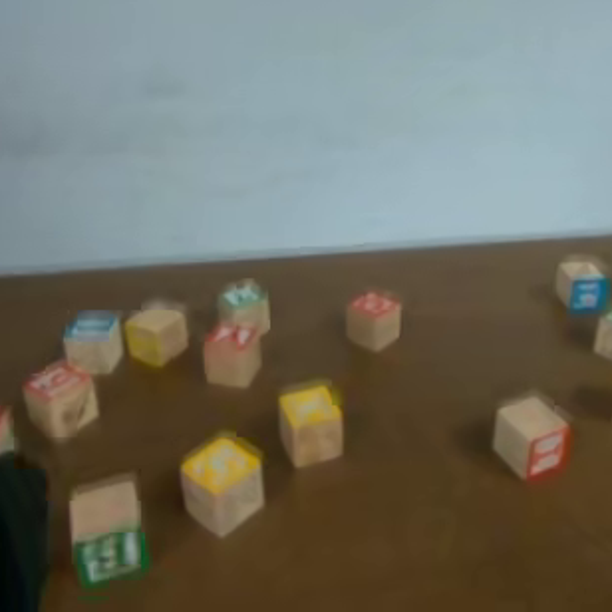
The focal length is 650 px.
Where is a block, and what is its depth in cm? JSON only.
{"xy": [225, 463], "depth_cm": 33.3}
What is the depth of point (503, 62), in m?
0.605
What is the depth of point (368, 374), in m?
0.460
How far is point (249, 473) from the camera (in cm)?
32.9
